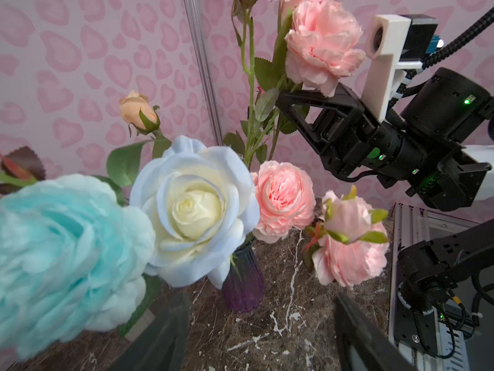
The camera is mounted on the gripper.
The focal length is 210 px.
how far is the purple vase @ [243, 286] away from the gripper tips
Report lengths in centimetres. 37.8 cm
